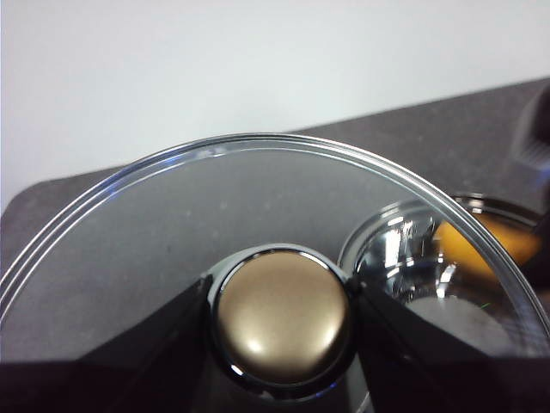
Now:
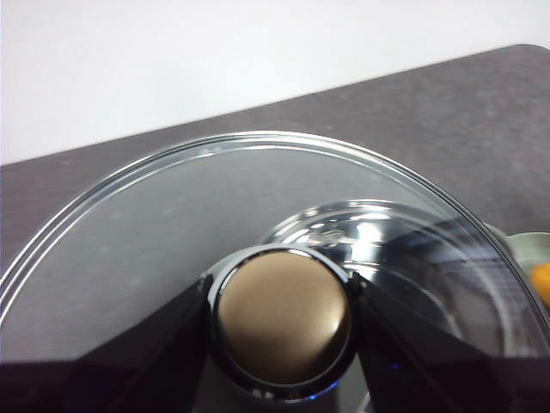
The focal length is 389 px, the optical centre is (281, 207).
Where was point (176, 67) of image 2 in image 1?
[280, 83]
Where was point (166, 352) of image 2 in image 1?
on the gripper
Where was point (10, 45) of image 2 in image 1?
[149, 64]
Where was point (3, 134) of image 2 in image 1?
[136, 138]
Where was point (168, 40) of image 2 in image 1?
[275, 60]
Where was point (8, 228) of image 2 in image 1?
[136, 214]
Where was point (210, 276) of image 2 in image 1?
on the gripper
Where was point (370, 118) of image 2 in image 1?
[462, 130]
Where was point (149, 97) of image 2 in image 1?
[255, 109]
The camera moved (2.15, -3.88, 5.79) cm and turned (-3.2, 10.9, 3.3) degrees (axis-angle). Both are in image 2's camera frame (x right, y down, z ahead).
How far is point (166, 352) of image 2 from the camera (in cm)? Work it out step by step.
In image 1: it moves with the camera, so can't triangulate
Depth by eye ≈ 8.6 cm
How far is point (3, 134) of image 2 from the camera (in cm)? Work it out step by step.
In image 1: (136, 138)
Lens distortion: small
With the camera's turn undone = (136, 138) rotated by (3.2, -10.9, -3.3) degrees = (37, 119)
Shift in x = 37 - 3 = 34 px
Pixels from centre = 37 - 281 = -244 px
Depth = (focal length × move right - pixels from centre × move ahead) / shift = (389 × 2.15 - (-244) × 5.79) / 34 = (836.35 - (-1412.76)) / 34 = 2249.11 / 34 = 66.2 cm
